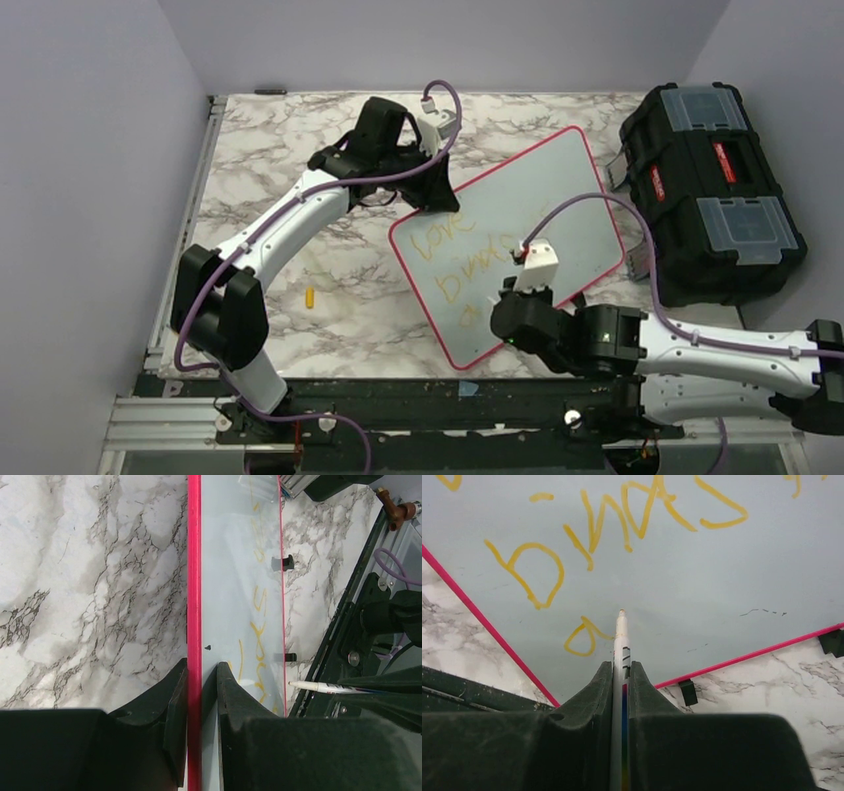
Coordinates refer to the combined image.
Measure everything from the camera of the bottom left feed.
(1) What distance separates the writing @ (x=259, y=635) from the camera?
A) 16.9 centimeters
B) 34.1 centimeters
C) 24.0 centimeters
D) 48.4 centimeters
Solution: C)
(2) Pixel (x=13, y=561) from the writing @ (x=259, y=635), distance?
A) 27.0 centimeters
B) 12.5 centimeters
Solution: A)
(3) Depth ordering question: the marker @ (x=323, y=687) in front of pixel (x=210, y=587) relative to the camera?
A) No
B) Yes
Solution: A)
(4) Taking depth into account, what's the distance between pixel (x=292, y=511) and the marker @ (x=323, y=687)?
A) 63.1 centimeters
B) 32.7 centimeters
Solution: B)
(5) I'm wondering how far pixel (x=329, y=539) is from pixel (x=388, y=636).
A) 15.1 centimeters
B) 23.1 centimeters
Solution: B)
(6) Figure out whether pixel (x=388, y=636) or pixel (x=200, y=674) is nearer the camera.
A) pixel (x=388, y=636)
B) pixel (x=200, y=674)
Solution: B)
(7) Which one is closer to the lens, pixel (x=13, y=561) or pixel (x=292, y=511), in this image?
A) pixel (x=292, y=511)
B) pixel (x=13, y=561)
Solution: B)
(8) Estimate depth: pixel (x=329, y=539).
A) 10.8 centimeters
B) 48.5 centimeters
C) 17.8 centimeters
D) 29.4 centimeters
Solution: B)
